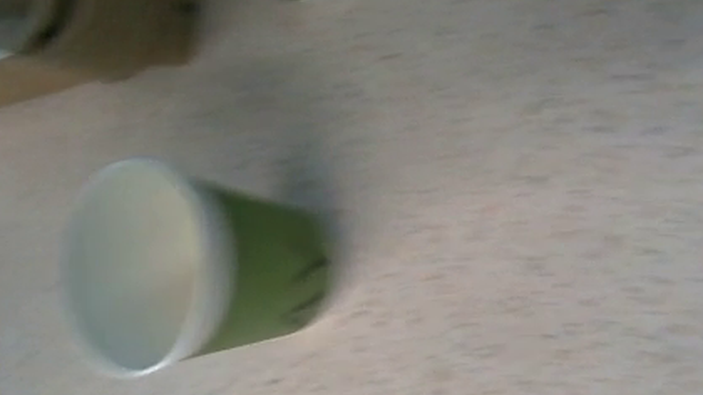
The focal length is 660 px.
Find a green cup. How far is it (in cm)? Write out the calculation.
Location: (134, 285)
Opposite edges: (64, 287), (312, 217)
Size in the image = √((312 - 64)² + (287 - 217)²) = 258 px
Real size ≈ 11.6 cm
Distance from the camera = focal length · real size / size in the image = 660 · 11.6 / 258 = 29.7 cm
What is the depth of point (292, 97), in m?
0.360
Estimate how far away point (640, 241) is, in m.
0.266
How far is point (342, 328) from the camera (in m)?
0.340
